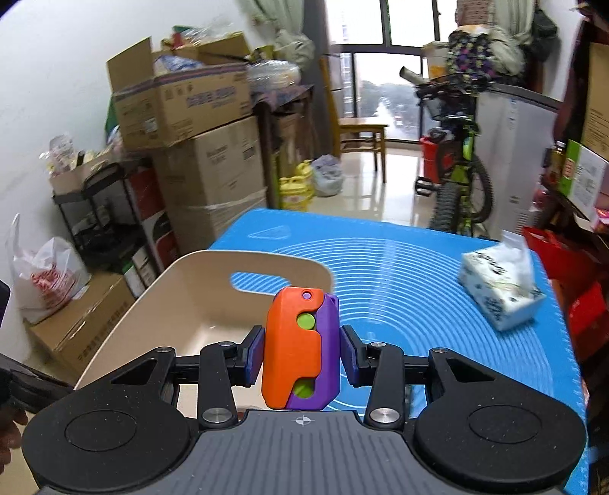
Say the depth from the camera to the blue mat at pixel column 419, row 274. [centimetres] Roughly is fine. Maybe 45 cm.
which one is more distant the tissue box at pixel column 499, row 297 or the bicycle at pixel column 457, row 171 The more distant is the bicycle.
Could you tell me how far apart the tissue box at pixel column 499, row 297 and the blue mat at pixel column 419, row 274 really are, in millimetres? Roughly 150 mm.
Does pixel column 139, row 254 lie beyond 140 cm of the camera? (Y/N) N.
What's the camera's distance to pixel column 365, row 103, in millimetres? 2665 mm, roughly.
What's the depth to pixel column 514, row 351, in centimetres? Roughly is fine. It's about 30 cm away.
